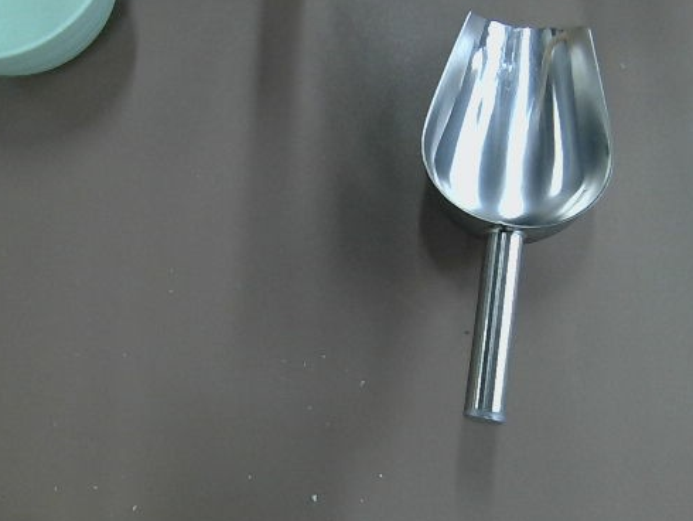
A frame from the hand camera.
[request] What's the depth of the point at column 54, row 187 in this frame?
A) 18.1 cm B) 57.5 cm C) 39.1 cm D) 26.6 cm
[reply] C) 39.1 cm
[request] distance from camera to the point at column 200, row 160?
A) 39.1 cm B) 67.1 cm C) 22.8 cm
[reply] A) 39.1 cm
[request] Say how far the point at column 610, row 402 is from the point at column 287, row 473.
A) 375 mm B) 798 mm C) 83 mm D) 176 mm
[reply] D) 176 mm
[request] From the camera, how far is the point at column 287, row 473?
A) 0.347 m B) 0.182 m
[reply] A) 0.347 m
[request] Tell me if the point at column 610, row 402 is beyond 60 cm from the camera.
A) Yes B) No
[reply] B) No
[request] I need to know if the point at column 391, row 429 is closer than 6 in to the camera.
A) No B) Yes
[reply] A) No
